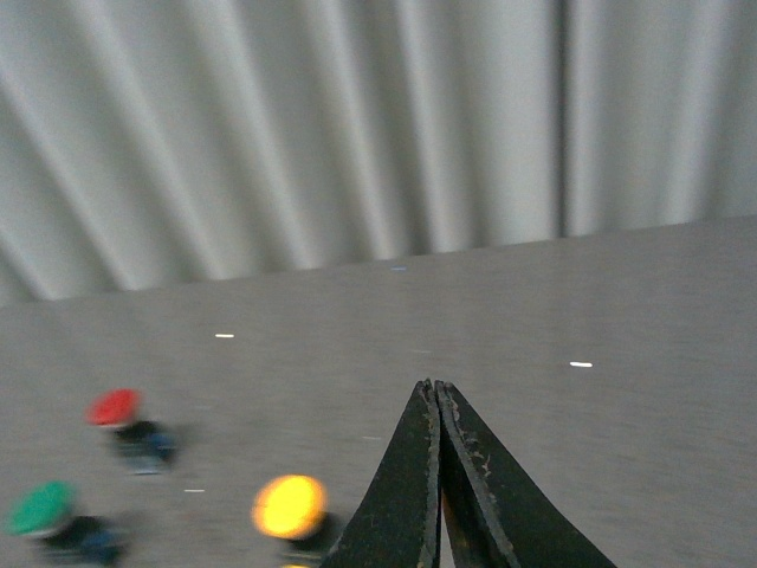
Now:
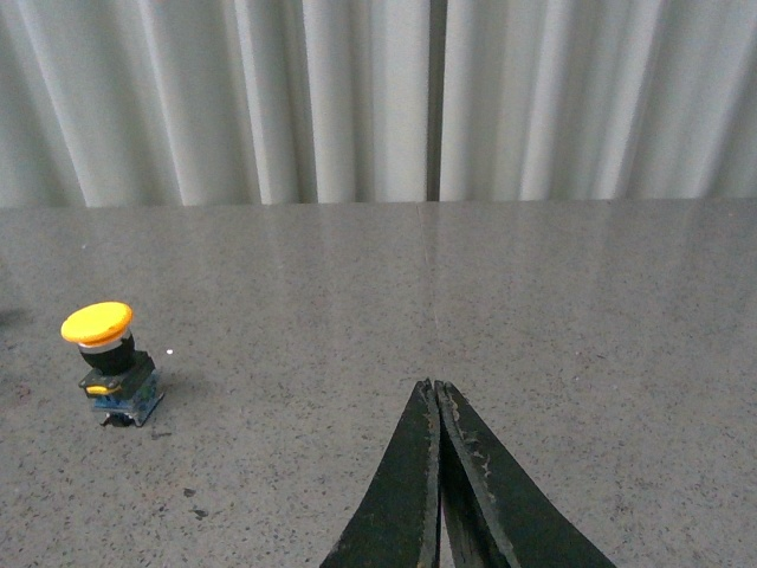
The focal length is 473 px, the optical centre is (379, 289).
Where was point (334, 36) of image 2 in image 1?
[442, 78]
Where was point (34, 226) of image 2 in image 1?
[175, 310]
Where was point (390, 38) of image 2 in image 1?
[506, 70]
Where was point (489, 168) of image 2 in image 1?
[628, 189]
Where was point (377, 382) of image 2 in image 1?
hidden
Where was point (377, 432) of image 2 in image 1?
out of view
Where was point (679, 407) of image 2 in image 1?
out of view
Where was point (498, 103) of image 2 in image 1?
[637, 117]
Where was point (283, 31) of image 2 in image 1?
[385, 81]
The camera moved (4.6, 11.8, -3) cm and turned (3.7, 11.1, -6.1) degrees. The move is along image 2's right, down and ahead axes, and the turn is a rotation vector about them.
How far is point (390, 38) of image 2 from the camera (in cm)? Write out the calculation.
Same point in image 1: (506, 70)
Lens distortion: small
Corrected for the turn = (506, 70) rotated by (-3.7, -11.1, 6.1) degrees = (429, 122)
Shift in y = 122 - 38 = 84 px
Pixels from centre = 122 - 289 = -167 px
Depth = (focal length * move down - pixels from centre * move ahead) / shift = (473 * 11.8 - (-167) * (-3)) / 84 = (5581.4 - 501) / 84 = 5080.4 / 84 = 60.5 cm
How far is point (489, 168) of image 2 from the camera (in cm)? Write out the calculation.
Same point in image 1: (628, 189)
Lens distortion: small
Corrected for the turn = (628, 189) rotated by (-3.7, -11.1, 6.1) degrees = (526, 247)
Shift in y = 247 - 168 = 79 px
Pixels from centre = 247 - 289 = -42 px
Depth = (focal length * move down - pixels from centre * move ahead) / shift = (473 * 11.8 - (-42) * (-3)) / 79 = (5581.4 - 126) / 79 = 5455.4 / 79 = 69.1 cm
